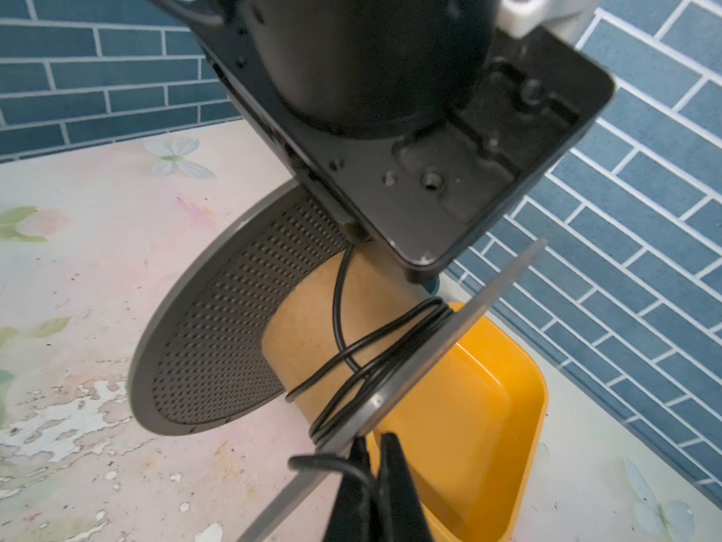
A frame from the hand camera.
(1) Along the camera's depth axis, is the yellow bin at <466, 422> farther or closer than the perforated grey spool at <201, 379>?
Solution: Farther.
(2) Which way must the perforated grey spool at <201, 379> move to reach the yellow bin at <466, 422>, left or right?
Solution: Right.
